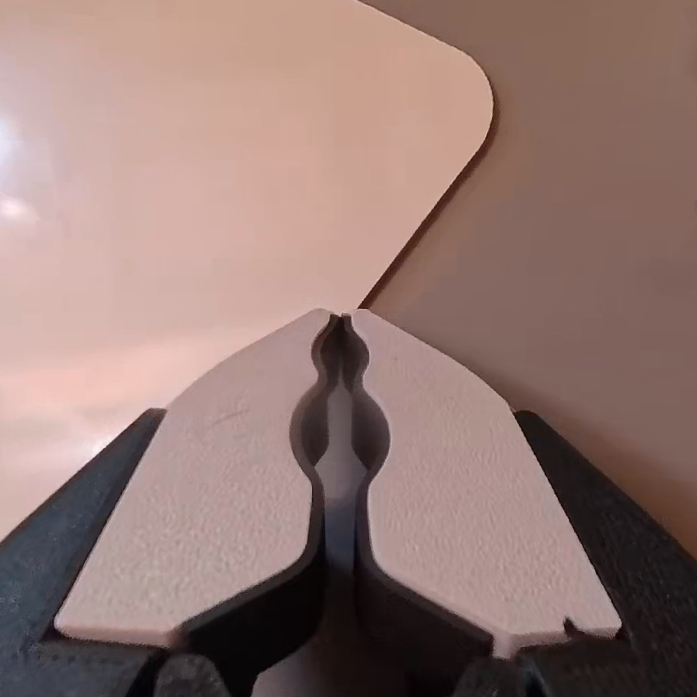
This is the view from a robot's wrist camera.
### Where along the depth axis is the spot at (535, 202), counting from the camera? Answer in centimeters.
14.8 centimeters.

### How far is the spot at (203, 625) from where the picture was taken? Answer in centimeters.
6.4 centimeters.

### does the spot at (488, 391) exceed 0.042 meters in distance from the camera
Yes.

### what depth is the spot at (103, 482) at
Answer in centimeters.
8.1 centimeters.

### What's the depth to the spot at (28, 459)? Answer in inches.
6.2 inches.

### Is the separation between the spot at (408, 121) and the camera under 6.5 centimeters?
No.

